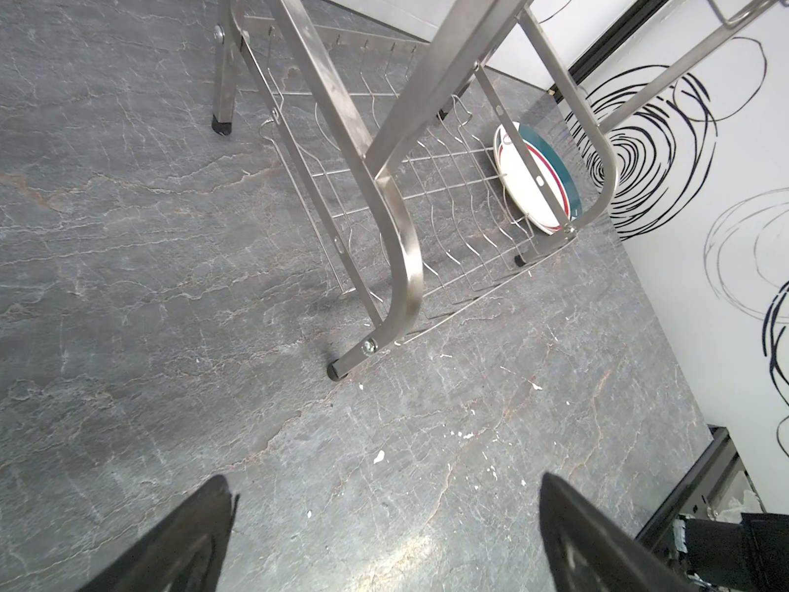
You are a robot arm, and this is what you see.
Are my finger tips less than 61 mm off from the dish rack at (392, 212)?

no

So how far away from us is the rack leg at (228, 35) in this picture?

231 mm

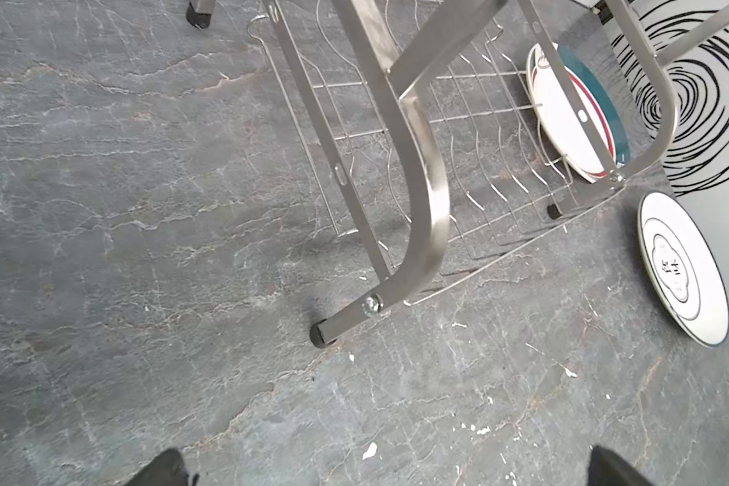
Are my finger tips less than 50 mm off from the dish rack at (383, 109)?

no

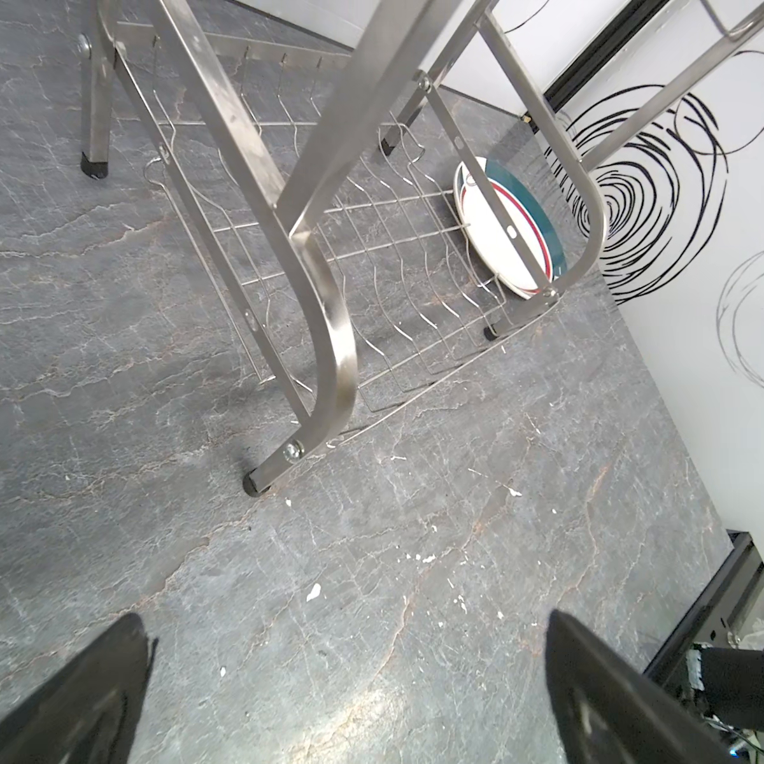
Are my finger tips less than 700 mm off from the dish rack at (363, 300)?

yes

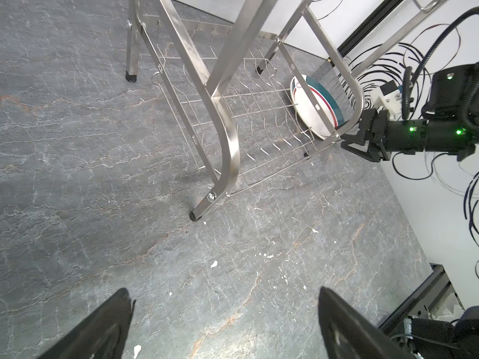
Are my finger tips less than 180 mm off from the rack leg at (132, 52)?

no

